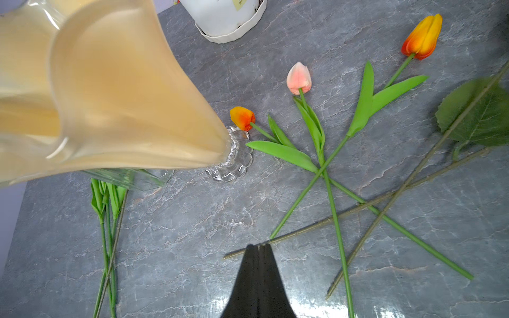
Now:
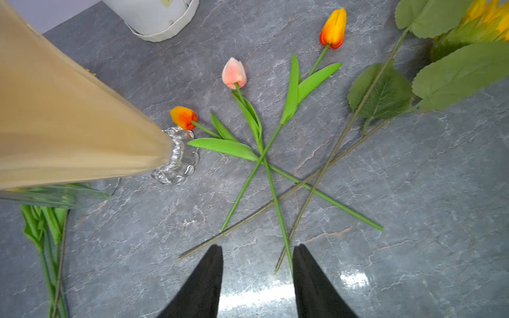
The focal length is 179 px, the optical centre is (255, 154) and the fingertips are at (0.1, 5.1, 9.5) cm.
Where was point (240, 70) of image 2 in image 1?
[307, 75]
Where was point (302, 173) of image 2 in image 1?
[367, 193]
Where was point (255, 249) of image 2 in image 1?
[305, 267]
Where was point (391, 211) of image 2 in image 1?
[486, 259]
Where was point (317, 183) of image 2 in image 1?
[387, 207]
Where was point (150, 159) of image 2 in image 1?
[214, 155]
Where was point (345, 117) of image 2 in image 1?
[427, 137]
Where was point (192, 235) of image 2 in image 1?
[238, 237]
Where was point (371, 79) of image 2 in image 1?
[469, 97]
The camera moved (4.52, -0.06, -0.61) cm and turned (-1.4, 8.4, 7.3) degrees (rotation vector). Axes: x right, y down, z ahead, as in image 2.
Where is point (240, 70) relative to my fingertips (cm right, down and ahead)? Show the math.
Match in image 1: (307, 75)
Lens distortion: small
Corrected for the turn = (307, 75) rotated by (1.4, -8.4, -7.3) degrees = (270, 68)
Parallax in x = 270 - 240 = 30 px
Pixels from centre = 270 - 255 = 15 px
Depth = (focal length × move right - pixels from centre × move ahead) / parallax = (179 × 4.52 - 15 × (-0.61)) / 30 = (809.08 - (-9.15)) / 30 = 818.23 / 30 = 27.3 cm
Right of the camera ≈ -2.3 cm
Down from the camera ≈ -12.0 cm
From the fingertips = (right, down, depth) - fingertips = (-2.3, -12.0, 27.3) - (0.1, 5.1, 9.5) = (-2.4, -17.1, 17.8) cm
Would closing now pinch that exact spot? no
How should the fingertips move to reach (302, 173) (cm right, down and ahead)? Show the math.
Match in image 1: (367, 193)
Lens distortion: small
Corrected for the turn = (367, 193) rotated by (1.4, -8.4, -7.3) degrees = (336, 174)
Parallax in x = 336 - 302 = 34 px
Pixels from centre = 336 - 255 = 81 px
Depth = (focal length × move right - pixels from centre × move ahead) / parallax = (179 × 4.52 - 81 × (-0.61)) / 34 = (809.08 - (-49.41)) / 34 = 858.49 / 34 = 25.2 cm
Right of the camera ≈ 6.5 cm
Down from the camera ≈ 2.5 cm
From the fingertips = (right, down, depth) - fingertips = (6.5, 2.5, 25.2) - (0.1, 5.1, 9.5) = (6.4, -2.6, 15.7) cm
Would closing now pinch that exact spot? no
